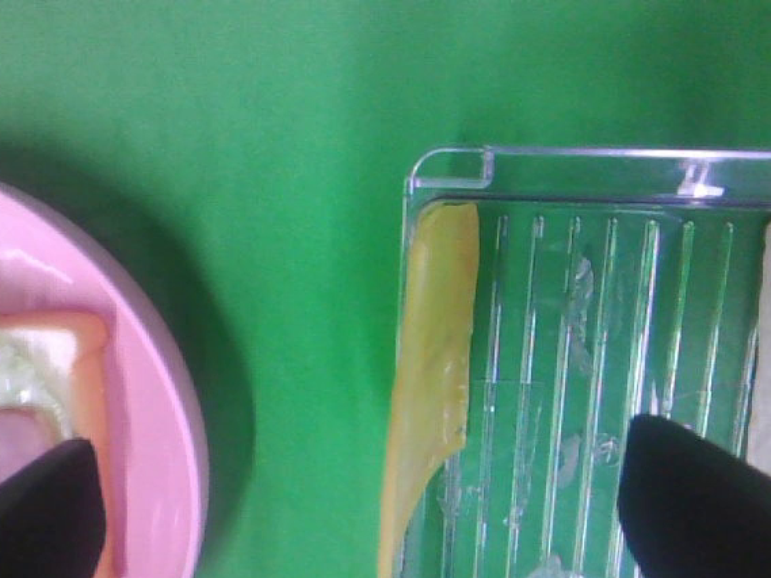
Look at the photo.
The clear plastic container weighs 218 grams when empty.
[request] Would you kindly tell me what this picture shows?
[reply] A pink dish with layered, food-like pieces sits beside a clear plastic container with a thin yellow piece in it, all on a green surface, with two dark gripper fingertips at the edges.
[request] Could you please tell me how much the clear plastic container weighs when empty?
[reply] 218 grams
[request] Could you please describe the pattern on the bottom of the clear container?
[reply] It has a row of parallel raised ridges.
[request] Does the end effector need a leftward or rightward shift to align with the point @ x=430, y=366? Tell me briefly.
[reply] Should be right.
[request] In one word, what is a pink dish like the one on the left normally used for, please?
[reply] Serving
